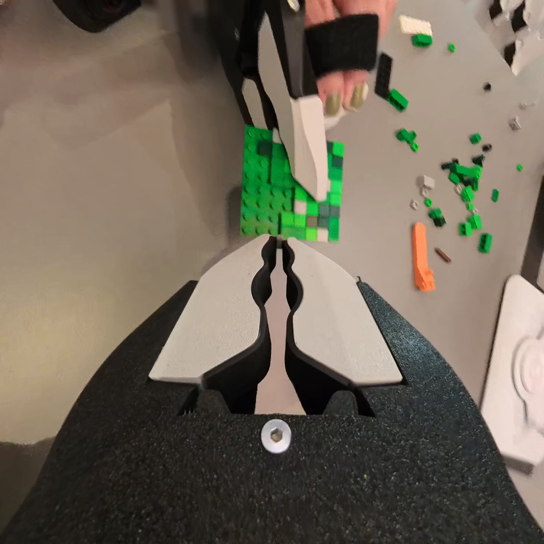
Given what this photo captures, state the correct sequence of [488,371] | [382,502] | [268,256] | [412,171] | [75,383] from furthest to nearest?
[488,371]
[412,171]
[75,383]
[268,256]
[382,502]

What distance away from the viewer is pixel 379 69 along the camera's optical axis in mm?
254

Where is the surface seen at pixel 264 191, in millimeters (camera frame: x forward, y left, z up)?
(150, 4, 49)

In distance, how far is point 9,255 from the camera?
5.95 inches

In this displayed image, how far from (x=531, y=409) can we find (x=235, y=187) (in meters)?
0.475

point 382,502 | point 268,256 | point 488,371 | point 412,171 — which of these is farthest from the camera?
point 488,371

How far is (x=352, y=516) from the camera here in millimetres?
42

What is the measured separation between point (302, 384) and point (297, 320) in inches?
0.71

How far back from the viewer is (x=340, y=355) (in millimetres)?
70

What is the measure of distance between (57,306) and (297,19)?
0.199 metres

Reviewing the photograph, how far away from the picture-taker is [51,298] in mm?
159

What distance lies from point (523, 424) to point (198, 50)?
22.07 inches

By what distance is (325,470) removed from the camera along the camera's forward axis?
0.047 meters

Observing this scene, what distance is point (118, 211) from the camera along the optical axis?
17.1 centimetres

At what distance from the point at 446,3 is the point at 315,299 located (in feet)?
1.517

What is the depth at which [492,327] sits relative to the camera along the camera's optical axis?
329 mm

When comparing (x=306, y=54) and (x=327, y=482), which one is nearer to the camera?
(x=327, y=482)

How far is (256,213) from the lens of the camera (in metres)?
0.151

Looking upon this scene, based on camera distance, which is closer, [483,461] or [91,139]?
[483,461]

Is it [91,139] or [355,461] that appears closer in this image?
[355,461]

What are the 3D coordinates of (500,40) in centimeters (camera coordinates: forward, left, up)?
(39.6, -38.2, 38.8)

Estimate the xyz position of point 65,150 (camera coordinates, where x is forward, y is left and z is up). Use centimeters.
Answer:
(16.0, 12.8, 7.7)

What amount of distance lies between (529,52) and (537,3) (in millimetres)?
114
